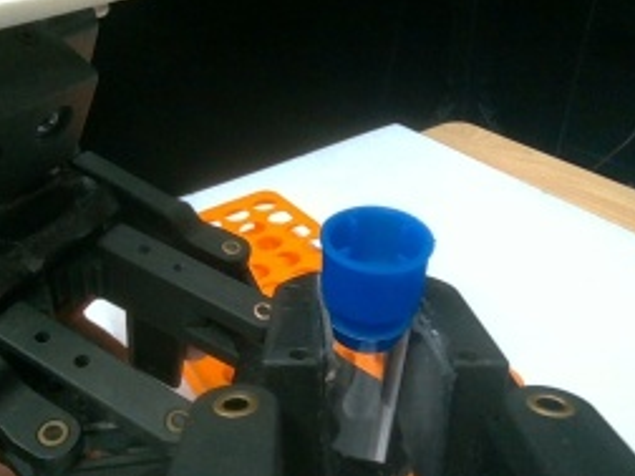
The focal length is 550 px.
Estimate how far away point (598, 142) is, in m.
1.399
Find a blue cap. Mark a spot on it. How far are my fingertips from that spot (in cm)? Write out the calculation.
Where the fingertips would meet: at (349, 333), depth ≈ 11.2 cm
Blue cap: at (376, 238), depth ≈ 7.6 cm
Ahead = object depth − fingertip depth = 7.6 − 11.2 = -3.6 cm
Right of the fingertips ≈ 0.1 cm
Down from the fingertips ≈ -1.6 cm
Distance = √(ahead² + right² + down²) = √((-3.6)² + 0.1² + (-1.6)²) = 3.9 cm
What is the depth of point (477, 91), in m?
1.493
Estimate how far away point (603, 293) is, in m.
0.365
